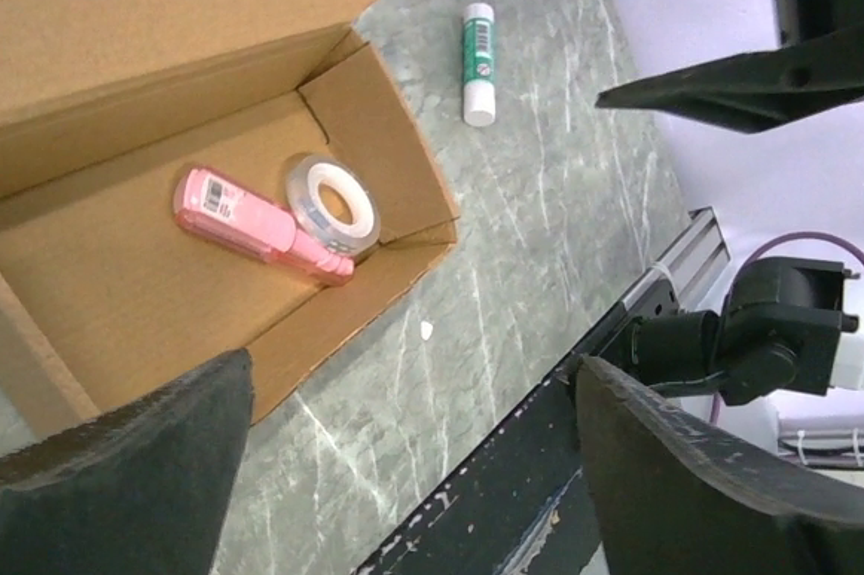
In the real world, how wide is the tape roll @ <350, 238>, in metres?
Maybe 0.049 metres.
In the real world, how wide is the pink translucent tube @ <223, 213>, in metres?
Maybe 0.024 metres.
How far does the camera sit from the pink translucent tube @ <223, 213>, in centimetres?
That's 25.1 centimetres.
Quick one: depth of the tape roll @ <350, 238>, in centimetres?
About 29.0 centimetres from the camera.
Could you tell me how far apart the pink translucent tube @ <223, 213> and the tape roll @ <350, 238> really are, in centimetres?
Somewhere around 6.0 centimetres.
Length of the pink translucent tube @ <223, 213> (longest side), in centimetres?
close to 8.4 centimetres
